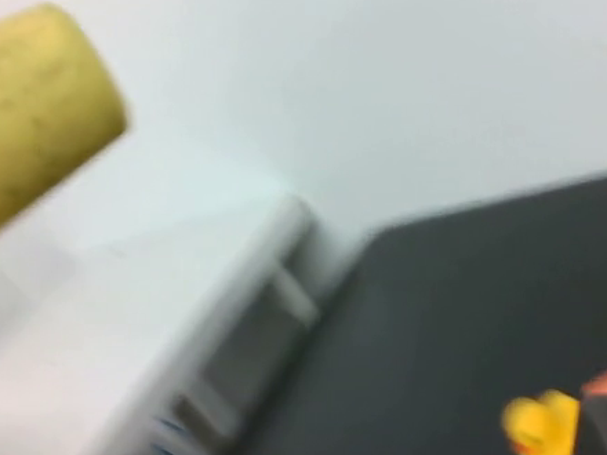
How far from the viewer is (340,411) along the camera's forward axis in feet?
2.130

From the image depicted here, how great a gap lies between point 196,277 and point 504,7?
0.484 metres

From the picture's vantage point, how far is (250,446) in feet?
2.266

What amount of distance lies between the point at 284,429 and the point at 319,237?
0.326m

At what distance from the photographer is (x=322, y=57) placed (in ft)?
2.540

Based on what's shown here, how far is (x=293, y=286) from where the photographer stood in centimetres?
94.3

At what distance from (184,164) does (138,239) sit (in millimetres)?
239

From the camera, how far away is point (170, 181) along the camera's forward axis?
1.046 meters

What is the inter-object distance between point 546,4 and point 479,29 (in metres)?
0.060

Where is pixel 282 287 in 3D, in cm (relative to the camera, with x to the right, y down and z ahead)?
(-2.4, 6.7, 93.2)

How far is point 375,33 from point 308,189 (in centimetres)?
23.7

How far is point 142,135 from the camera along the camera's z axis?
1005 millimetres

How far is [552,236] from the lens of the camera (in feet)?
2.159

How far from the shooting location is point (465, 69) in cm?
70.3

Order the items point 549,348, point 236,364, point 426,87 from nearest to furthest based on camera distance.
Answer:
point 549,348
point 426,87
point 236,364

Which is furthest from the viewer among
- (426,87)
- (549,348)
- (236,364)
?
(236,364)

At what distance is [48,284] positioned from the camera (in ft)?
4.552

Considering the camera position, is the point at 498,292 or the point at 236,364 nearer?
the point at 498,292

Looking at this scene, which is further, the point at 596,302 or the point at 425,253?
the point at 425,253

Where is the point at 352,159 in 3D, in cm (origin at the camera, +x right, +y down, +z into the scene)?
(5.0, -7.0, 84.6)

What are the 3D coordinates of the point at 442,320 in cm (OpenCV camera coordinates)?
(10.9, 7.4, 65.9)

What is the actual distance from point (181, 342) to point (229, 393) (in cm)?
24.7
